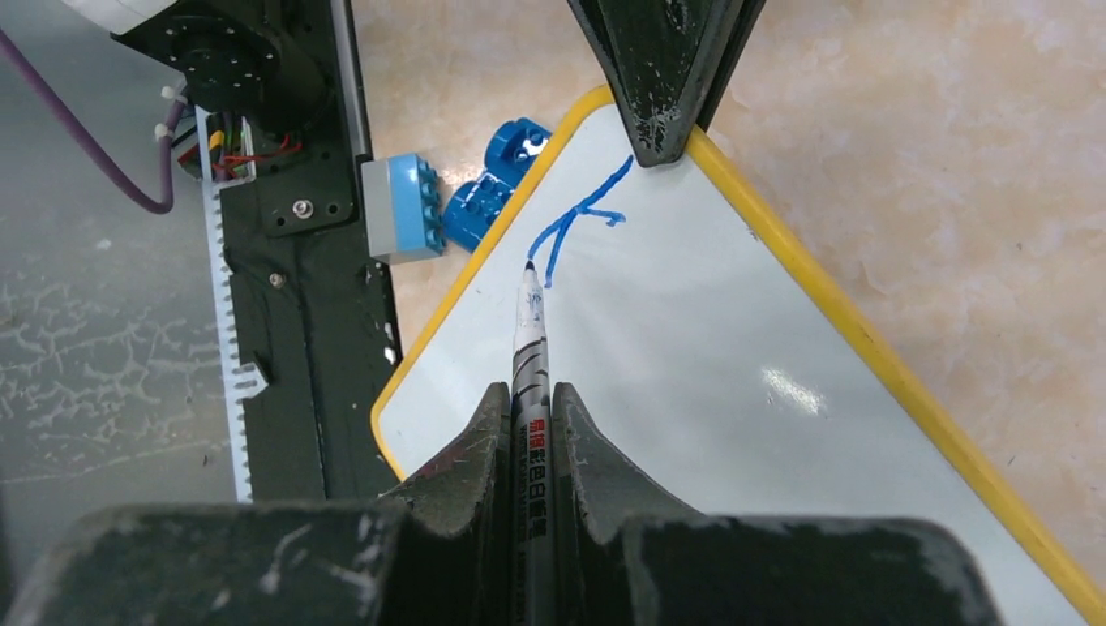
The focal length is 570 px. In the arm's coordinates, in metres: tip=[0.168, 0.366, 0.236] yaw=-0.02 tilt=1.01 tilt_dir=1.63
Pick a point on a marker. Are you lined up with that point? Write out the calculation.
Marker: pixel (531, 424)
Going straight down, the gripper lands at: (581, 394)
Error right in the picture ≈ 0.004 m
Error up in the picture ≈ -0.006 m
Picture right, in the arm's axes = (cos(yaw), sin(yaw)) = (cos(-0.02), sin(-0.02)) = (1.000, -0.020)
Picture up, in the arm's axes = (-sin(yaw), cos(yaw)) = (0.020, 1.000)
Move = error right × picture right + error up × picture up = 0.004 × (1.000, -0.020) + (-0.006) × (0.020, 1.000) = (0.004, -0.006) m
Target = tip + move = (0.168, 0.366) + (0.004, -0.006) = (0.172, 0.360) m
Distance to move = √(0.004² + (-0.006)²) = 0.007 m
Lined up (within 0.02 m)? 0.007 < 0.02, so yes
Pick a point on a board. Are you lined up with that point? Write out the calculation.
Board: pixel (750, 391)
Going straight down, the gripper lands at: (581, 394)
Error right in the picture ≈ 0.062 m
Error up in the picture ≈ 0.001 m
Picture right, in the arm's axes = (cos(yaw), sin(yaw)) = (cos(-0.02), sin(-0.02)) = (1.000, -0.020)
Picture up, in the arm's axes = (-sin(yaw), cos(yaw)) = (0.020, 1.000)
Move = error right × picture right + error up × picture up = 0.062 × (1.000, -0.020) + 0.001 × (0.020, 1.000) = (0.062, 0.000) m
Target = tip + move = (0.168, 0.366) + (0.062, 0.000) = (0.230, 0.366) m
Distance to move = √(0.062² + 0.000²) = 0.062 m
Lined up (within 0.02 m)? 0.062 ≥ 0.02, so no
